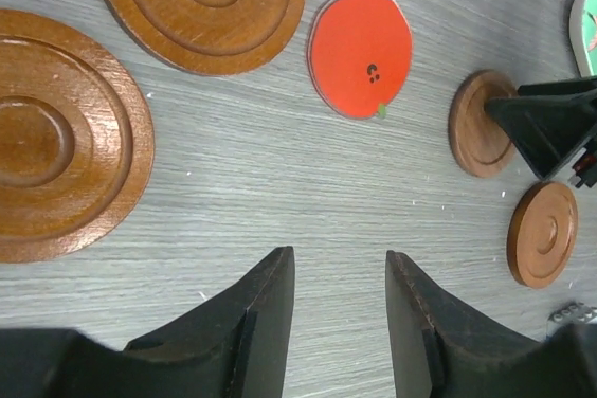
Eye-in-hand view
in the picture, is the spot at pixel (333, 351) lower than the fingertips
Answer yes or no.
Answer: Yes.
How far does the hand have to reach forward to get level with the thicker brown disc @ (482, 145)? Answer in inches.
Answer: Close to 7.8 in.
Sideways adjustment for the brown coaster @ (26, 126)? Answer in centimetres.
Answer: 13.8 cm to the left, approximately.
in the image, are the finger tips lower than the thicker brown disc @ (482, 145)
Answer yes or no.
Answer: Yes.
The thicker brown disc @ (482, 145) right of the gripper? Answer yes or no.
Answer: Yes.
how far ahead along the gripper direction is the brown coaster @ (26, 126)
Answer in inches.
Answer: Something like 2.8 in.
